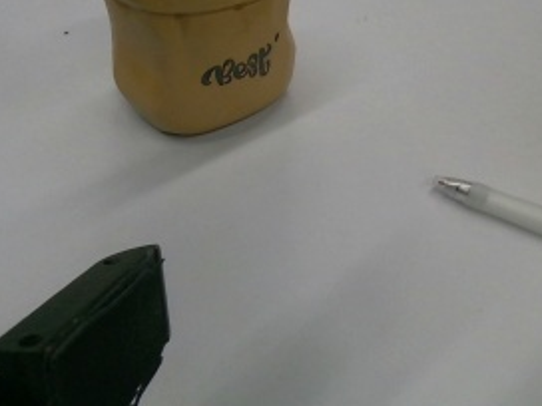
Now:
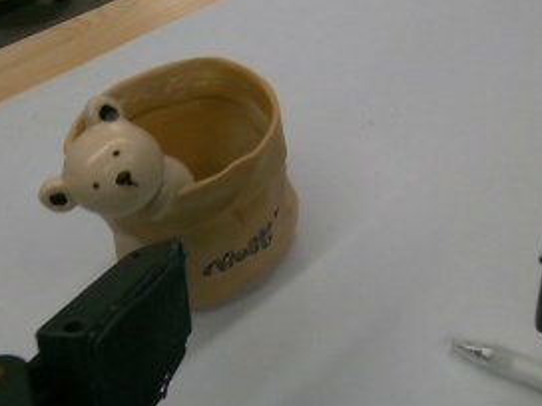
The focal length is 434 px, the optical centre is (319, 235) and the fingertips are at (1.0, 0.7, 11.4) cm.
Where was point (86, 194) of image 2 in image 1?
out of view
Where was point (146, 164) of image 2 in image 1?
out of view
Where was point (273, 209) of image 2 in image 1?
[275, 32]
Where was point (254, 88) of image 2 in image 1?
out of view
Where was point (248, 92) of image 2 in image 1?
out of view
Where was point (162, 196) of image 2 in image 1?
out of view
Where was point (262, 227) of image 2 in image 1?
[262, 47]
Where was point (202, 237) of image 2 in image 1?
[204, 30]
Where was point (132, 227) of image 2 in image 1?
out of view
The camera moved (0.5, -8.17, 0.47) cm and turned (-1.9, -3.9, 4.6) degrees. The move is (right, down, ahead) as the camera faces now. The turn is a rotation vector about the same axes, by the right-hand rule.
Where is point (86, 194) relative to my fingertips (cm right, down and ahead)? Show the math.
In image 1: out of view, so can't triangulate
Depth ~ 12.0 cm
Right of the camera = (x - centre x) * depth / focal length = (86 - 319) * 12.0 / 434 = -6.4 cm
Down from the camera = (y - centre y) * depth / focal length = (194 - 235) * 12.0 / 434 = -1.1 cm
Offset = (right, down, depth) - fingertips = (-6.4, -1.1, 12.0) - (1.0, 0.7, 11.4) = (-7.4, -1.8, 0.6) cm
Would closing now pinch that exact spot? no
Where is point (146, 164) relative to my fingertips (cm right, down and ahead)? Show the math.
In image 1: out of view, so can't triangulate
Depth ~ 12.4 cm
Right of the camera = (x - centre x) * depth / focal length = (146 - 319) * 12.4 / 434 = -4.9 cm
Down from the camera = (y - centre y) * depth / focal length = (164 - 235) * 12.4 / 434 = -2.0 cm
Offset = (right, down, depth) - fingertips = (-4.9, -2.0, 12.4) - (1.0, 0.7, 11.4) = (-5.9, -2.7, 1.0) cm
Would closing now pinch that exact spot? no
